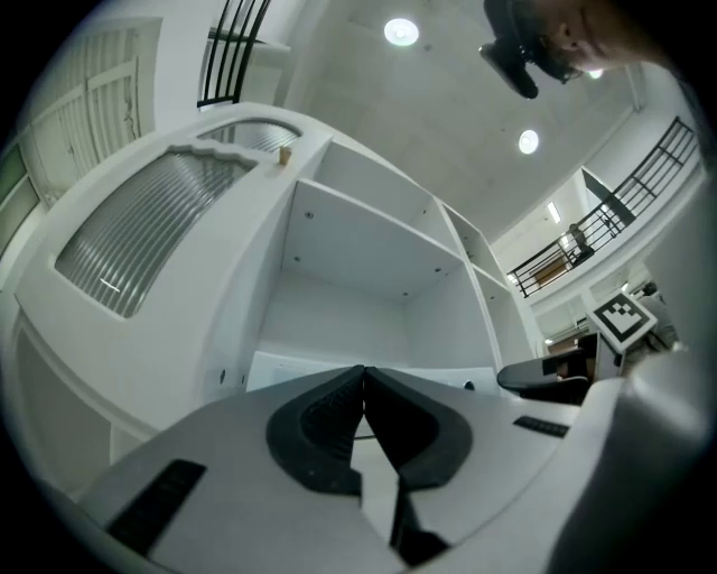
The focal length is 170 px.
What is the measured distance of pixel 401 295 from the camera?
497 millimetres

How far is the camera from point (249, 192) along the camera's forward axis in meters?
0.16

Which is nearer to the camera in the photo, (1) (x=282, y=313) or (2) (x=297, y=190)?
(2) (x=297, y=190)

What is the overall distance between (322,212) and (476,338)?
0.38m

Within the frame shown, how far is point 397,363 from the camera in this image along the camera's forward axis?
41.9 cm

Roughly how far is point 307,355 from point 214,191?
329 millimetres

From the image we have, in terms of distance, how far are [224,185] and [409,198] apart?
553 millimetres

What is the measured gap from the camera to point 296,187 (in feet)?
0.79

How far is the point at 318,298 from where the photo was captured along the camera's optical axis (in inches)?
16.41

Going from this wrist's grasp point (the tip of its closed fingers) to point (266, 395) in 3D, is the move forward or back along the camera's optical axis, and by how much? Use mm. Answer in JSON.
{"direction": "back", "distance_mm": 46}

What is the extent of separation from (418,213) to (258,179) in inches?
22.12

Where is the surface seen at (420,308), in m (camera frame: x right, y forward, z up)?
(0.175, 0.468, -0.068)

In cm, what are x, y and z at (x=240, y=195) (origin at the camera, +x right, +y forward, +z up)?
(-13.2, 15.1, 9.9)

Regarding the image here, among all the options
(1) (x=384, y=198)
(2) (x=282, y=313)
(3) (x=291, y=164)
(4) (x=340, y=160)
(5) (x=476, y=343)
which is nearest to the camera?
(3) (x=291, y=164)

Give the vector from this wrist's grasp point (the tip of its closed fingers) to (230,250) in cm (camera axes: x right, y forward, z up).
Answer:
(-11.8, 1.1, 8.3)

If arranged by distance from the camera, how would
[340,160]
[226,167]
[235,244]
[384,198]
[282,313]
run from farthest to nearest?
[384,198] → [340,160] → [282,313] → [226,167] → [235,244]

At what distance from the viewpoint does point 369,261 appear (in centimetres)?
38.1

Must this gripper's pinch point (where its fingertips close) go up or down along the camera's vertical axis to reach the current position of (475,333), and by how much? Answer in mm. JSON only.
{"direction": "down", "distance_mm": 44}

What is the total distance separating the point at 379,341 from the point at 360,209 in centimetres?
32.4

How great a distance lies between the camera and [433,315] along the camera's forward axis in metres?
0.42

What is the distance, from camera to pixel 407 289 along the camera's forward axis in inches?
18.57

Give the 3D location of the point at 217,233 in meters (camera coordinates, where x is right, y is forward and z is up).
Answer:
(-0.126, 0.121, 0.046)

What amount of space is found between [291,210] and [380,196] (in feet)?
1.25

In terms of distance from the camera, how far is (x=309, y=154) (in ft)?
0.89

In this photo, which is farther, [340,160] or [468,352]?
[340,160]

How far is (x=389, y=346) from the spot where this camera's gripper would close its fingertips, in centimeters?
35.3

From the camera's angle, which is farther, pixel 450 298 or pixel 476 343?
pixel 450 298
